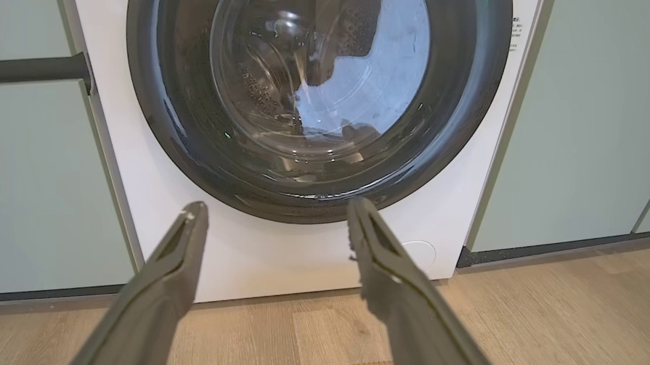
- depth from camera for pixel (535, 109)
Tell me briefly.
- From where the picture was taken, pixel (535, 109) is about 24.1in away.
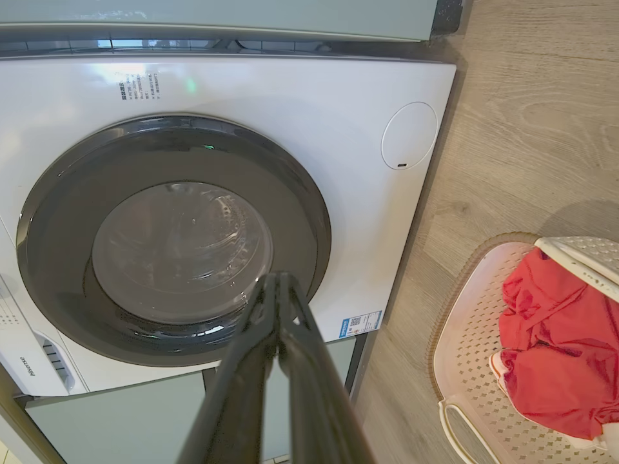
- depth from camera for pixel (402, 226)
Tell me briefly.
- From where the picture was taken, pixel (402, 226) is about 26.4in away.
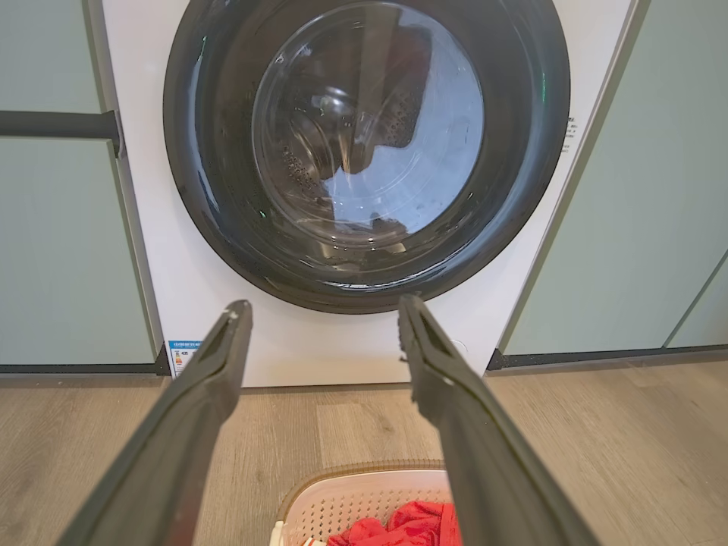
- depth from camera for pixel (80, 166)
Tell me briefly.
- From where the picture was taken, pixel (80, 166) is about 17.0in away.
